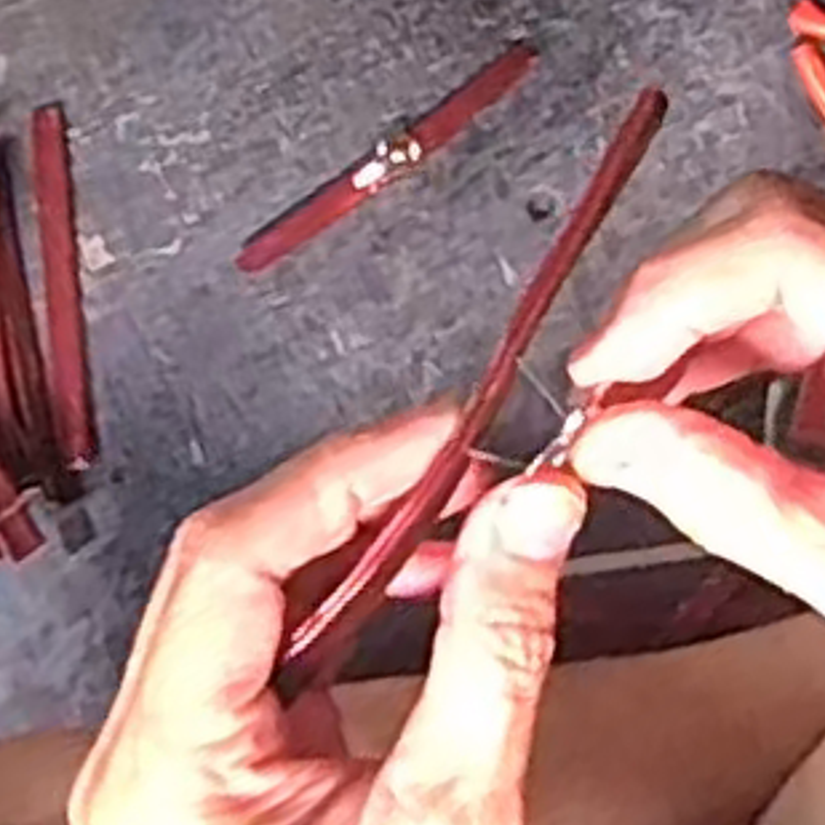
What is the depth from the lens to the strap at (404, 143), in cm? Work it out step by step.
Opposite edges: (240, 270), (537, 53)
Physical span parallel to the image plane ≈ 15.2 cm
Span in pixels = √((537 - 240)² + (270 - 53)²) = 368 px
Focal length ≈ 1490 px
Distance = focal length × physical span / span in pixels = 1490 × 15.2 / 368 = 61.5 cm
